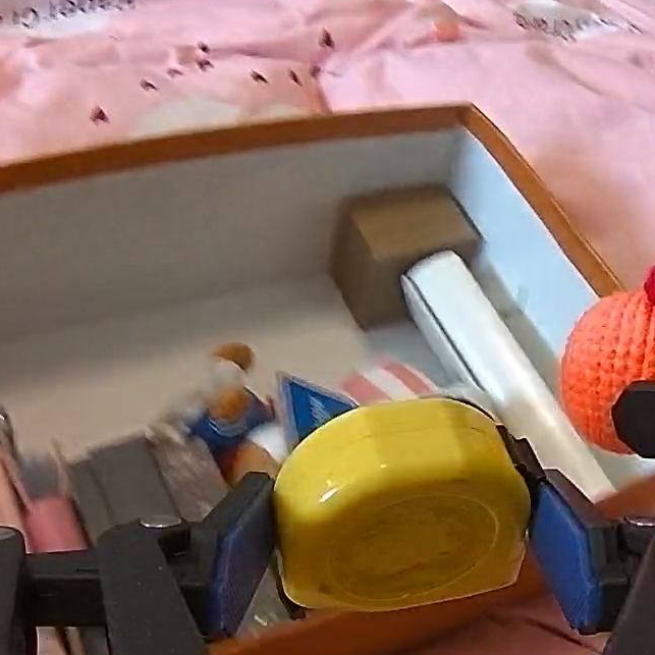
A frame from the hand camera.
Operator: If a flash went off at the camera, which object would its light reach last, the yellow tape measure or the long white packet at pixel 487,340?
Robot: the long white packet
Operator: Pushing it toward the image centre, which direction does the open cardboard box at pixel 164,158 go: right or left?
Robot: right
